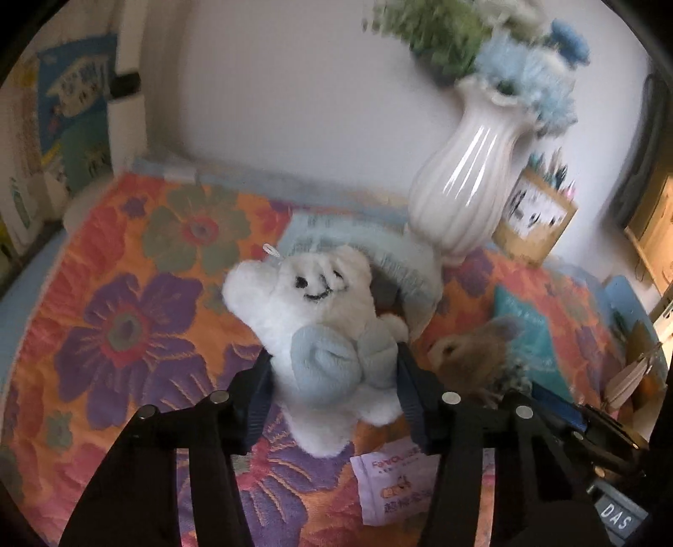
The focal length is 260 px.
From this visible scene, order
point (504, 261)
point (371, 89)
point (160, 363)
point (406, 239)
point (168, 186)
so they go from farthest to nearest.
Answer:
point (504, 261), point (371, 89), point (168, 186), point (406, 239), point (160, 363)

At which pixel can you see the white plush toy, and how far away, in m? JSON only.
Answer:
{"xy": [324, 333], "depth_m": 0.090}

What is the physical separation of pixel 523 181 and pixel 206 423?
15.69 inches

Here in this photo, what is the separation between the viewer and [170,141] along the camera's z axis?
252 millimetres

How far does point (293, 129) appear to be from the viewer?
0.856 ft

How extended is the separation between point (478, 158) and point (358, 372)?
0.187m

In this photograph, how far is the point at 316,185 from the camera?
0.289 meters

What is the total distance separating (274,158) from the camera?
28.7 cm

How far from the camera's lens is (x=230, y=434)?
63 mm

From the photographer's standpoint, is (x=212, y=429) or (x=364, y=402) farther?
(x=364, y=402)

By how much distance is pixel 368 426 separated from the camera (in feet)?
0.399

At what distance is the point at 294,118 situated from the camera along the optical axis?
0.251 metres

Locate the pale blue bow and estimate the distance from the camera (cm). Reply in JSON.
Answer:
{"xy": [337, 358], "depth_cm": 9.0}

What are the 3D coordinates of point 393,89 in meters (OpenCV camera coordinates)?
(0.066, -0.211, 0.223)

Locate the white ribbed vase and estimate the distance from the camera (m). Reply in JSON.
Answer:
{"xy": [463, 198], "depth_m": 0.185}

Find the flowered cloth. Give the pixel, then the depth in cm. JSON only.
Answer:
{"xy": [126, 328], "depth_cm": 11.9}

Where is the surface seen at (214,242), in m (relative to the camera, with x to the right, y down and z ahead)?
(-0.092, -0.030, 0.184)

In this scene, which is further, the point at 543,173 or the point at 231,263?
the point at 543,173

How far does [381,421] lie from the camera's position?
106 millimetres

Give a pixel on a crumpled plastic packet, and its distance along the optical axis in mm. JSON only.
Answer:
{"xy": [379, 261], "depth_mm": 146}

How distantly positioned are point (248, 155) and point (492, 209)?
27.6 centimetres

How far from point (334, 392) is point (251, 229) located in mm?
156
